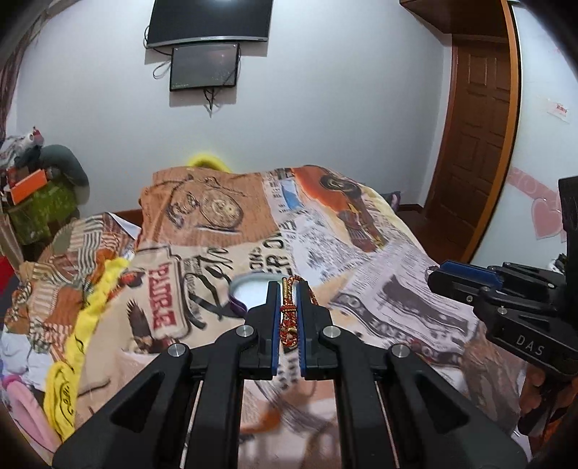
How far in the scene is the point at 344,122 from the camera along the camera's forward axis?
1430mm

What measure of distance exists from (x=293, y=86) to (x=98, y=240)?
1.36 m

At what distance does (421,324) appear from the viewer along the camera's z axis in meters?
0.25

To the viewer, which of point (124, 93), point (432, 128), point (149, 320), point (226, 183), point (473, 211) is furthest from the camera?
point (432, 128)

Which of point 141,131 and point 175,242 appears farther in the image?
point 141,131

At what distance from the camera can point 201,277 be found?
32.9cm

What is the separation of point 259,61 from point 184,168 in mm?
927

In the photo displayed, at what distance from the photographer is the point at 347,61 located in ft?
3.84

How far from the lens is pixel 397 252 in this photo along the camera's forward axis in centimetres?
42.5

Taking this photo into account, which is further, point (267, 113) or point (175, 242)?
point (267, 113)

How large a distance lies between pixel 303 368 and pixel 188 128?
1422 millimetres

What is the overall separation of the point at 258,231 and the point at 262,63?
3.721ft

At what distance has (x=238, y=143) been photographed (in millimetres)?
1309

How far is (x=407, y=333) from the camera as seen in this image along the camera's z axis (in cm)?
23.5

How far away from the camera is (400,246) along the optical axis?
0.45 m

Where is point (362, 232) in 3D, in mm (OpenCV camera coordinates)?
(188, 0, 557)

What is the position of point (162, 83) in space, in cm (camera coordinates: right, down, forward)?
(-75.4, -88.1, 93.2)
